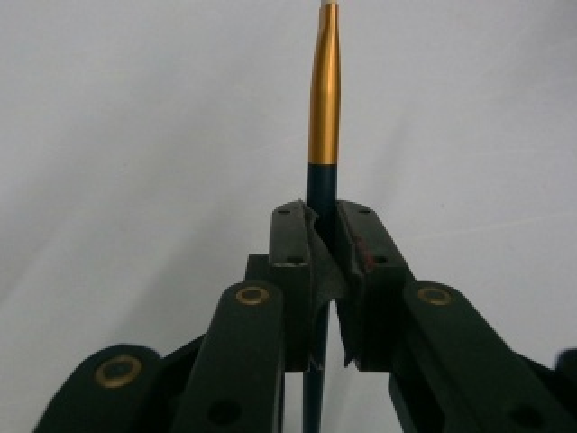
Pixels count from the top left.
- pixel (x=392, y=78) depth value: 18 cm
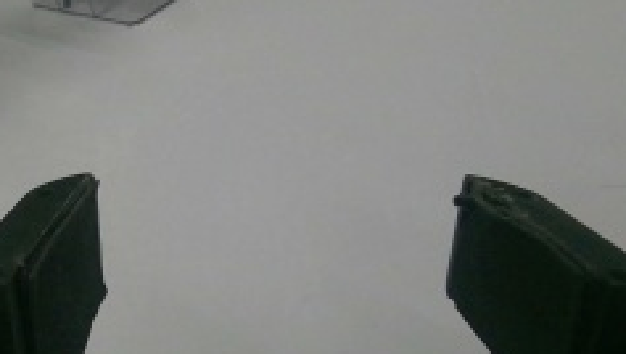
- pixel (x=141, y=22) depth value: 39 cm
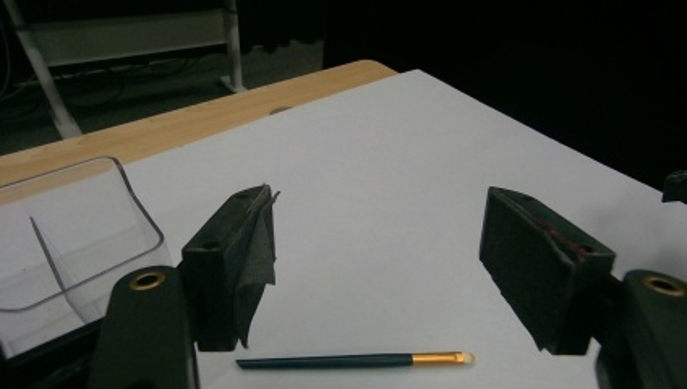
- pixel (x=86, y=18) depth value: 132 cm
